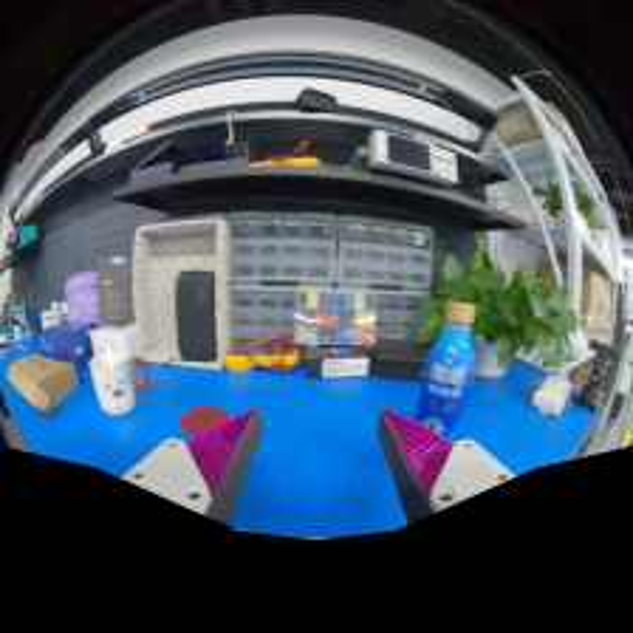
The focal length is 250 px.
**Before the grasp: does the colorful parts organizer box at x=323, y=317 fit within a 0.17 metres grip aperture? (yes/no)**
yes

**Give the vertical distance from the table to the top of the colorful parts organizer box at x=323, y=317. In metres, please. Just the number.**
0.171

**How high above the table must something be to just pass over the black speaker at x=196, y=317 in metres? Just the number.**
0.212

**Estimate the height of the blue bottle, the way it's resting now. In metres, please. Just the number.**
0.222

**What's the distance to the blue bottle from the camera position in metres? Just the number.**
0.220

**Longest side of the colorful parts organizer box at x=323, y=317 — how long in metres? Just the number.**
0.196

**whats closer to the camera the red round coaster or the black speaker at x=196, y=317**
red round coaster

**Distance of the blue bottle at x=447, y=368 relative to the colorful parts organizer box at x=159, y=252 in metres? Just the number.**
0.688

